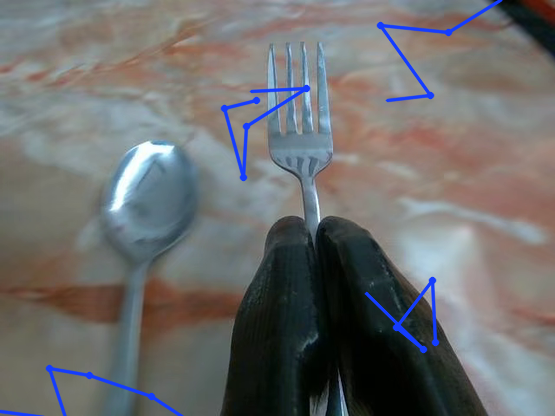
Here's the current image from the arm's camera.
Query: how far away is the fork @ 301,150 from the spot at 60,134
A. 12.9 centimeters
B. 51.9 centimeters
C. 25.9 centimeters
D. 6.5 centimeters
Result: A
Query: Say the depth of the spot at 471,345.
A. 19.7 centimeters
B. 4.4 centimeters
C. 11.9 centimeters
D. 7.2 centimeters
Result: C
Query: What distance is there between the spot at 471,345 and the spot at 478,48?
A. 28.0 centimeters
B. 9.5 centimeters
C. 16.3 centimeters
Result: A
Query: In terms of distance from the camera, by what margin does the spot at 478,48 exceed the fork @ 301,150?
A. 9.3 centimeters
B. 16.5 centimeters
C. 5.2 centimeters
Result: B
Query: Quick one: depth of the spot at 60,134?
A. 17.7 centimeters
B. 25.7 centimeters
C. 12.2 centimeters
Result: A
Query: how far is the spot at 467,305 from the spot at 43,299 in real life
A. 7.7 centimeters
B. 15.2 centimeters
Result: B
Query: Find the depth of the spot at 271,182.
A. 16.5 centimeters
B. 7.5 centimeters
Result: A
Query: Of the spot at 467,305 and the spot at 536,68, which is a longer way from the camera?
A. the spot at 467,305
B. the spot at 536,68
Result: B
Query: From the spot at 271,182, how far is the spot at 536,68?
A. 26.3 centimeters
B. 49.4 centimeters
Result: A
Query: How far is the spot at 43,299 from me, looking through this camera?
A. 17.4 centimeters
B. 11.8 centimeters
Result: B
